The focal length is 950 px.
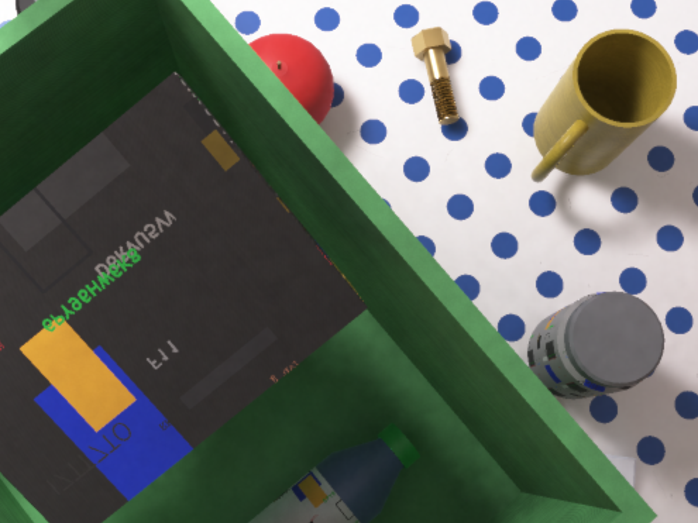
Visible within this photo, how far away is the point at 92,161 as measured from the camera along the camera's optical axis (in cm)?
44.7

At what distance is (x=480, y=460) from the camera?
0.671 meters

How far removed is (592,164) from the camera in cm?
69.1

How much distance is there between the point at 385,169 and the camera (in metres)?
0.713

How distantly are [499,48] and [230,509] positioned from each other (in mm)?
399

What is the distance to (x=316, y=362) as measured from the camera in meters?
0.680

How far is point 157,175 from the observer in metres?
0.452

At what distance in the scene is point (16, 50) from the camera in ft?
1.622

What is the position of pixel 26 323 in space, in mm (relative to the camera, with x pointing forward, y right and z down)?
(455, -157, 30)

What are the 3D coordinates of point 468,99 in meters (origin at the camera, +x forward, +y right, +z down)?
(0.727, 0.091, -0.123)

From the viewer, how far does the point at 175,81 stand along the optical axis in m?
0.446

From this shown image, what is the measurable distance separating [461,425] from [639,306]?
158mm

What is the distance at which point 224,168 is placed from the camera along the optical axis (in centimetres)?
45.6

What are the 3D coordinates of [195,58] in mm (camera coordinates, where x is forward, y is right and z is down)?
(578, -94, -124)

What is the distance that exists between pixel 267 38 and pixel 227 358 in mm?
281
